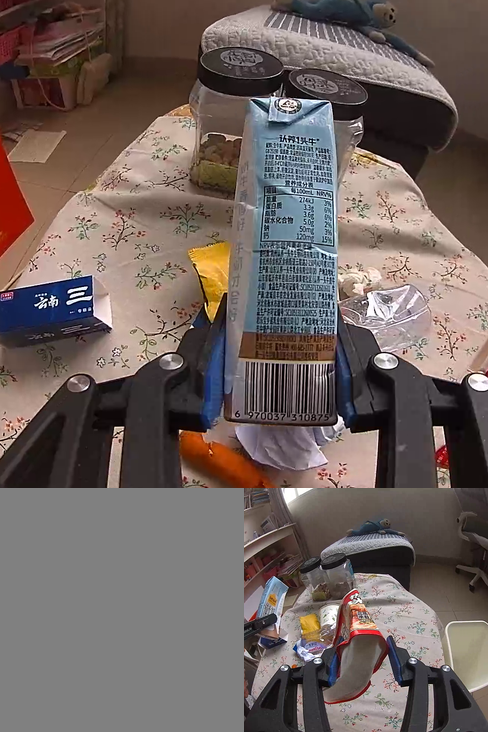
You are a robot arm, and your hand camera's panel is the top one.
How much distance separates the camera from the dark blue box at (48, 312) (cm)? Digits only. 19.6
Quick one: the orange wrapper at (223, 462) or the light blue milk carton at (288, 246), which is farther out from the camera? orange wrapper
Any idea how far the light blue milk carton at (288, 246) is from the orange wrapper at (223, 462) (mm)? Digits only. 195
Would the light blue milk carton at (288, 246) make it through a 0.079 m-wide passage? Yes
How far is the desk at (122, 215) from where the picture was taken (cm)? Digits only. 34.5
